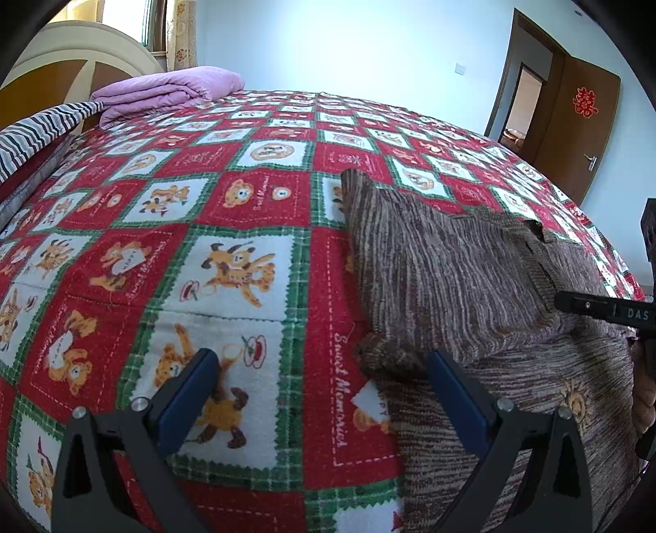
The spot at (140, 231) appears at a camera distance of 7 inches.
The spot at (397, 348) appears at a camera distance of 5 inches.
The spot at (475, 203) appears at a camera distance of 11 inches.
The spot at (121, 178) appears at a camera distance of 9 inches.
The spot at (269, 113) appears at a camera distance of 18 inches.
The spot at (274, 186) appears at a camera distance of 9 inches.
